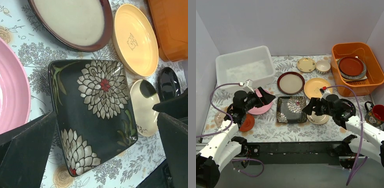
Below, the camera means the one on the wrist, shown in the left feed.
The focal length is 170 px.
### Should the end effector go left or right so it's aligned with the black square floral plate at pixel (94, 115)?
left

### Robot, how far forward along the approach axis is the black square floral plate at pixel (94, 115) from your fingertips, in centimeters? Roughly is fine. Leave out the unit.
10

